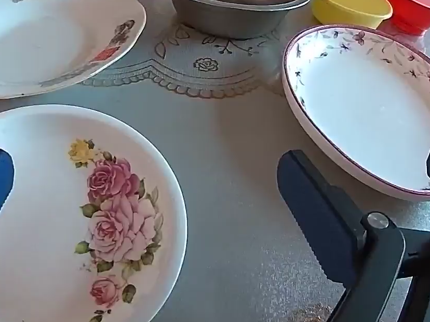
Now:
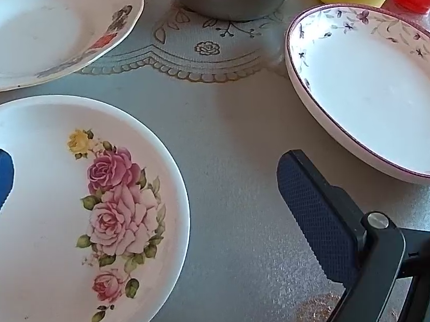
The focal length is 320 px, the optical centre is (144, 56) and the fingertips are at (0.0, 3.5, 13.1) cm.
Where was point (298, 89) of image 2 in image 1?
[293, 107]
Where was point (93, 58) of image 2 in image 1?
[95, 70]
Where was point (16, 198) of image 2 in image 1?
[16, 201]
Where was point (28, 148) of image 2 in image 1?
[30, 155]
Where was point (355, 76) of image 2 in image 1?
[349, 95]
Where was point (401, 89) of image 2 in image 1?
[393, 109]
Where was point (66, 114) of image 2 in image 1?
[67, 124]
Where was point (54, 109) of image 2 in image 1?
[56, 119]
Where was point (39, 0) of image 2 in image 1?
[42, 10]
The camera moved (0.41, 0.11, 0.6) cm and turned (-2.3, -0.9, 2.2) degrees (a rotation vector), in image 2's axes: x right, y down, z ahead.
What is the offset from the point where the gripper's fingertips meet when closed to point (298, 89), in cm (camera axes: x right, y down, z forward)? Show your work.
Match in image 1: (293, 107)
Lens distortion: too large to triangulate
Depth by eye ~ 17.7 cm
Right of the camera ~ 9.3 cm
Down from the camera ~ 2.0 cm
From the fingertips = (right, down, depth) - fingertips = (9.3, 2.0, 17.7) - (0.0, 3.5, 13.1) = (9.3, -1.5, 4.6) cm
Between the fingers? no
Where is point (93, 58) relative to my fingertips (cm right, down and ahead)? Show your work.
Match in image 1: (95, 70)
Lens distortion: small
With the camera's turn undone = (95, 70) rotated by (2.3, 0.9, -2.2) degrees = (101, 59)
Shift in x = 101 - 93 = 8 px, too small to triangulate
Depth by eye ~ 20.2 cm
Right of the camera = (x - centre x) * depth / focal length = (93 - 144) * 20.2 / 320 = -3.2 cm
Down from the camera = (y - centre y) * depth / focal length = (58 - 56) * 20.2 / 320 = 0.1 cm
From the fingertips = (right, down, depth) - fingertips = (-3.2, 0.1, 20.2) - (0.0, 3.5, 13.1) = (-3.2, -3.4, 7.1) cm
Between the fingers? no
